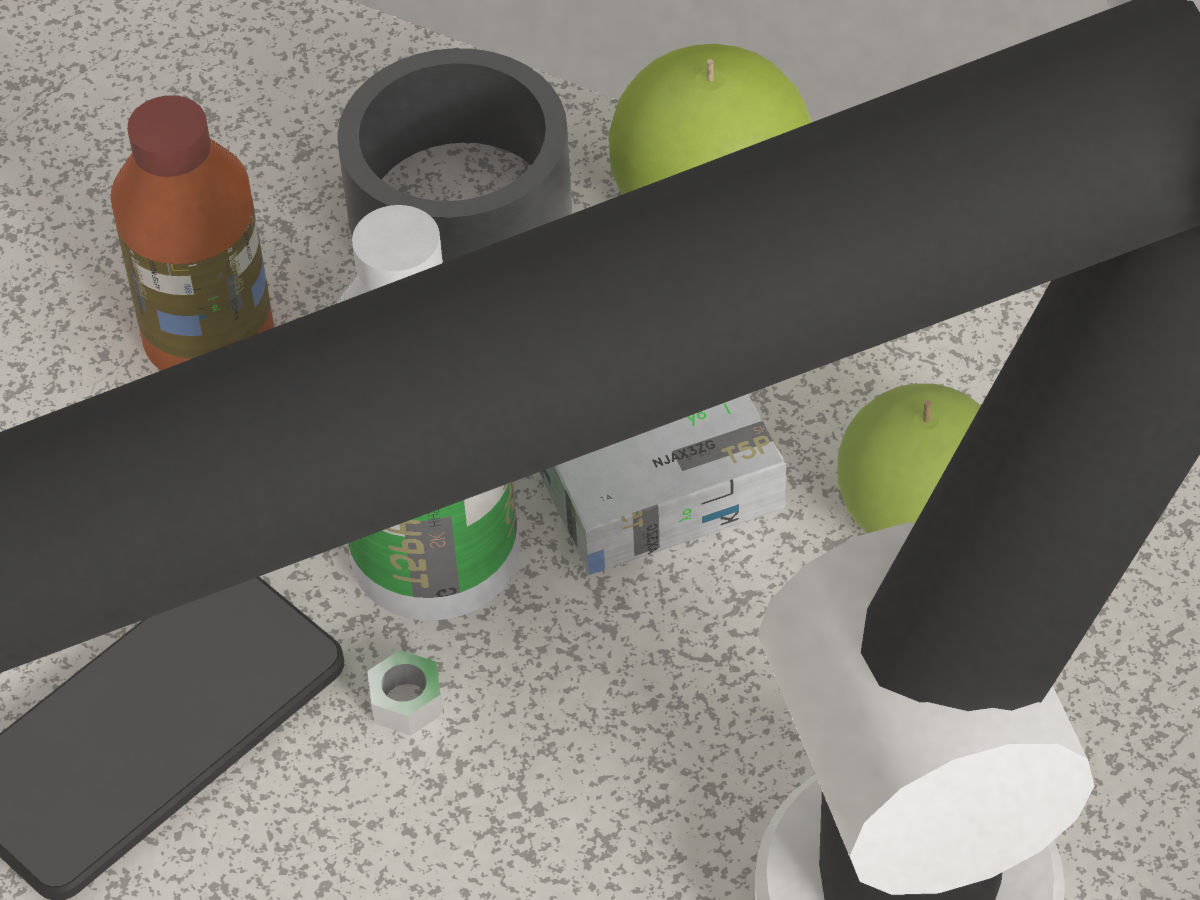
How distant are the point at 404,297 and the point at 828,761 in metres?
0.247

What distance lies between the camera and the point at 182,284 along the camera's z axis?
1.295 metres

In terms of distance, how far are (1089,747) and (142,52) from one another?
0.526 m

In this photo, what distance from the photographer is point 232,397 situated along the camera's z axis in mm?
881

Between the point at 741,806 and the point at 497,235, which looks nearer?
the point at 741,806

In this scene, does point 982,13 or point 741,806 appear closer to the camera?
point 741,806

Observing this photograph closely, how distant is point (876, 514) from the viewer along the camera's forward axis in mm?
1247

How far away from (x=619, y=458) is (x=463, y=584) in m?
0.078

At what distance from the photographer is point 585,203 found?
1.395 meters

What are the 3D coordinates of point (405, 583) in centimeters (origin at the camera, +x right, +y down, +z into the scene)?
(-7.3, 5.0, 125.1)

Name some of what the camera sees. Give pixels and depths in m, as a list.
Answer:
- phone (151, 729): 1.233 m

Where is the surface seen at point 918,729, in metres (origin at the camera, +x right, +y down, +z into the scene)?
(0.097, 0.086, 1.023)

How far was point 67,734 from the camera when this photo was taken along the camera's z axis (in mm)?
1233

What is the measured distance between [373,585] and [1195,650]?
309 millimetres

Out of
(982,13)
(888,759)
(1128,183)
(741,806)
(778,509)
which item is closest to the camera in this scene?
(1128,183)

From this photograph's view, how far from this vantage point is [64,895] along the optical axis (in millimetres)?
1196

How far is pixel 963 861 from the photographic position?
1065 mm

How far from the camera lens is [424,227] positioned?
114.6 cm
